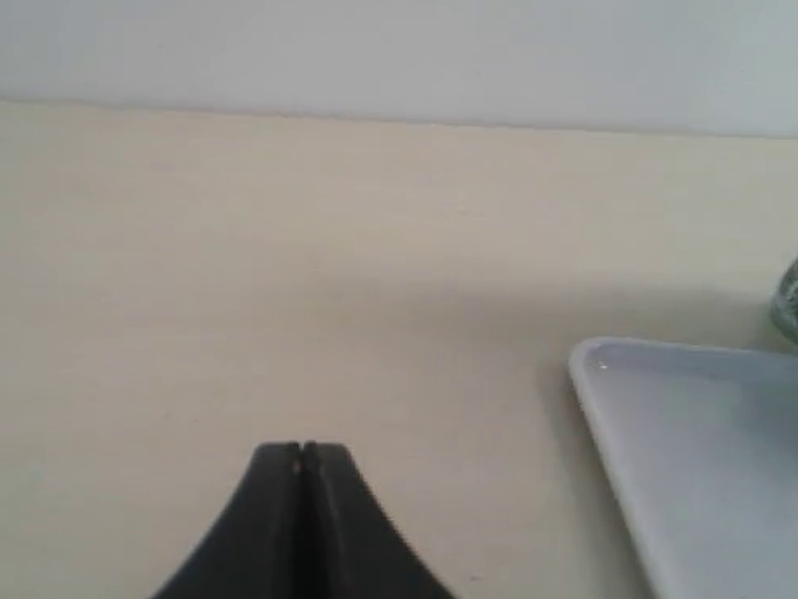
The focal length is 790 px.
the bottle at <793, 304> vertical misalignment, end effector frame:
Down 9.2 cm
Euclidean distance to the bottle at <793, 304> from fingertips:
42.9 cm
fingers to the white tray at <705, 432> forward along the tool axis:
24.4 cm
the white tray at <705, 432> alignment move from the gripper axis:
Right 19.9 cm / down 13.1 cm
